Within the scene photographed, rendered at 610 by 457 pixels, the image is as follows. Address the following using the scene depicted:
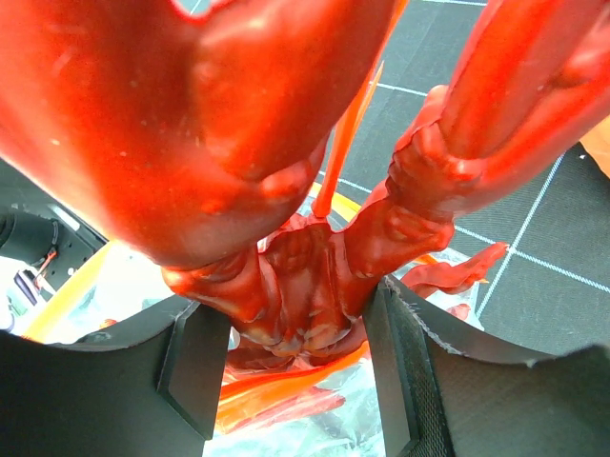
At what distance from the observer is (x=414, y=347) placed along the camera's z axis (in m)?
0.084

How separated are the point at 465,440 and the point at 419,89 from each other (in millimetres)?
345

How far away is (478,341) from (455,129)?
0.042m

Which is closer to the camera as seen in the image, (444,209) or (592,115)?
(592,115)

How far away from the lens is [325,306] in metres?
0.116

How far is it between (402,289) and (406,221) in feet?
0.097

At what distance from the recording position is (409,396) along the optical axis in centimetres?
8.8

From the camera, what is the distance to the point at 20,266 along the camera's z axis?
0.523m

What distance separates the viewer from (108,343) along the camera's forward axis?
0.220ft

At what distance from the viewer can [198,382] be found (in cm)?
9.8

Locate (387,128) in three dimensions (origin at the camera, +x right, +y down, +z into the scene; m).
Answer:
(0.077, -0.095, 0.355)

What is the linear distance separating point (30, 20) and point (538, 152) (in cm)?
8.1

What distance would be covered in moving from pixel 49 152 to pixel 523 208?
311mm

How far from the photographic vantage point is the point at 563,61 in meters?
0.058

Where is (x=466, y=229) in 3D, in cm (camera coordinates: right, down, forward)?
(12.8, 0.1, 29.8)

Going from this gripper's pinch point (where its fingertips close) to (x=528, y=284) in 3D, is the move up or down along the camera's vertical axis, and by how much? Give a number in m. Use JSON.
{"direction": "down", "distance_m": 0.023}

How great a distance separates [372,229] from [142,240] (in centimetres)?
5.7

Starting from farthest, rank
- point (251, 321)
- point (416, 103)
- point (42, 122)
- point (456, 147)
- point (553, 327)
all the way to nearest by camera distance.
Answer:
point (416, 103) > point (553, 327) > point (251, 321) > point (456, 147) > point (42, 122)

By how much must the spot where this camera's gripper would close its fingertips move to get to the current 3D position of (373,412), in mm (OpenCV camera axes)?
(53, 122, 133)

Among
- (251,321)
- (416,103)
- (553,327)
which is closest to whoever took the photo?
(251,321)

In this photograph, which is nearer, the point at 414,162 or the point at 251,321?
the point at 414,162

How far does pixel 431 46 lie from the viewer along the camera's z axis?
363 mm

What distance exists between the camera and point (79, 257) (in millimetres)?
463

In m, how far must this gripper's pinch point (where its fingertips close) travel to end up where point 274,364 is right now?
0.036

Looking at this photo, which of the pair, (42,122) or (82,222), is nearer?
(42,122)

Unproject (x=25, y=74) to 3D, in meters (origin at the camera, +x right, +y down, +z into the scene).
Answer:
(-0.033, -0.018, 0.043)

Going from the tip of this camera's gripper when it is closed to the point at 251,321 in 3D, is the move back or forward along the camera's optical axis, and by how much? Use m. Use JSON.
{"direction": "back", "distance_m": 0.046}
